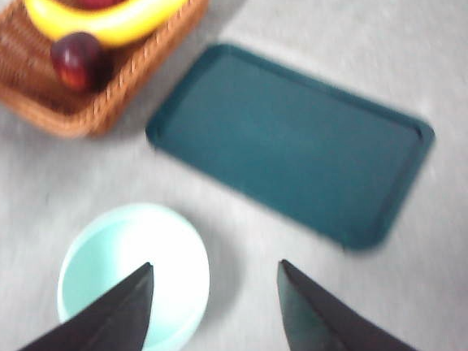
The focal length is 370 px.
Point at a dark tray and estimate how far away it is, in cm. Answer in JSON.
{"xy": [289, 141], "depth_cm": 38.1}
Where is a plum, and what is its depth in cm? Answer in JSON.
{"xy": [79, 61], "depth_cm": 37.4}
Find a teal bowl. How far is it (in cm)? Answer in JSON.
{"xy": [164, 271], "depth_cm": 34.3}
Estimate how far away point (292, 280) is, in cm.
10.4
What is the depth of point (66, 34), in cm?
38.2
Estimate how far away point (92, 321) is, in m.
0.084
